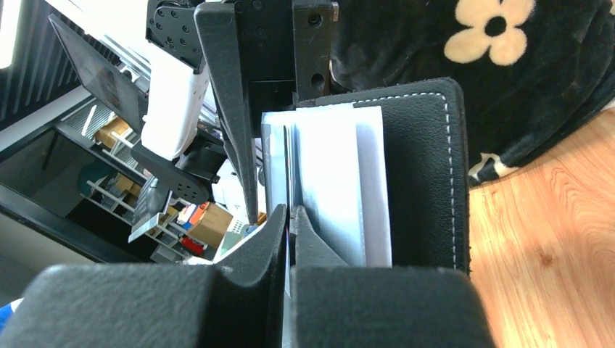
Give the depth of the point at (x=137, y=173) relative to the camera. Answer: 427.6 centimetres
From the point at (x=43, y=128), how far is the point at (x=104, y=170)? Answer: 85.6 centimetres
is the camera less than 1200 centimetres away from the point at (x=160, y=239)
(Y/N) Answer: Y
